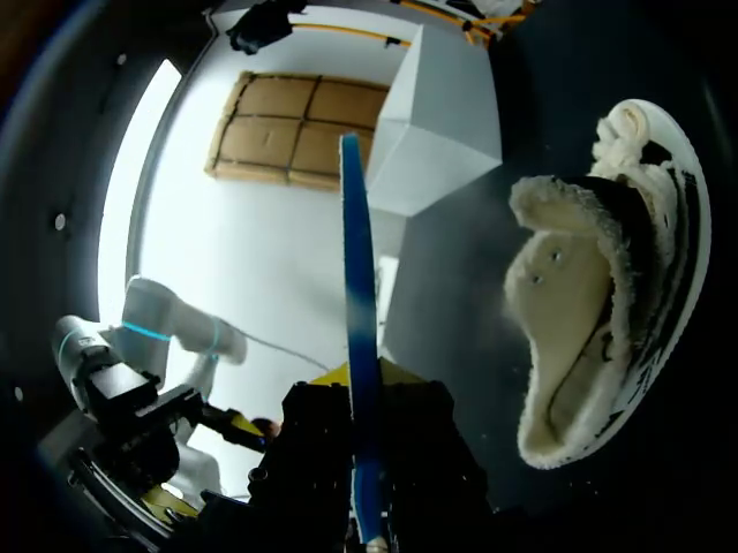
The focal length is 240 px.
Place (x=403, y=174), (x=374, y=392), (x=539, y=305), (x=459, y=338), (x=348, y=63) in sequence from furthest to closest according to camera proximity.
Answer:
(x=348, y=63) > (x=403, y=174) > (x=459, y=338) > (x=539, y=305) > (x=374, y=392)

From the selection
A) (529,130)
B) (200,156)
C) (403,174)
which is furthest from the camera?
(200,156)

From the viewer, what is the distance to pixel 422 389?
74 millimetres

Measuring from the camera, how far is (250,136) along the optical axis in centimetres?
120.9

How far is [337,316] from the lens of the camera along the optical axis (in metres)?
1.518

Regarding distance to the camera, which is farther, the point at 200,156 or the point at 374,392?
the point at 200,156

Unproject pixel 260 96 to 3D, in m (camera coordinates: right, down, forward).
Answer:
(-0.722, -1.161, 1.175)

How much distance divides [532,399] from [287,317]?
1497mm

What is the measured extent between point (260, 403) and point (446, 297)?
169.9 cm

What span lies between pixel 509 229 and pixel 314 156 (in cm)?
128.4

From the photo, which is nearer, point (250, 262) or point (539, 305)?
point (539, 305)

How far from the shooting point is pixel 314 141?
1.260 metres

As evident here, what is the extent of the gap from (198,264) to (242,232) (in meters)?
0.398

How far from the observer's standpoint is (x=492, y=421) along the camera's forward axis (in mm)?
209

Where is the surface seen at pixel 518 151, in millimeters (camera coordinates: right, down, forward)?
(189, -155, 242)

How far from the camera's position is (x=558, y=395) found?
134 millimetres

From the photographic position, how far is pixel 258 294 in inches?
56.25

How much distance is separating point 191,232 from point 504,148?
5.710ft

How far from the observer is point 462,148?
273 millimetres

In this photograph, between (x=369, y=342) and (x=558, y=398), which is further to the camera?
(x=558, y=398)

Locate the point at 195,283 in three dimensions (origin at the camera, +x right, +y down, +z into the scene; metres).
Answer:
(-1.179, 0.075, 1.351)

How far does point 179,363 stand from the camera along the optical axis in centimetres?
129.0

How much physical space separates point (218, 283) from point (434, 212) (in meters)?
1.442
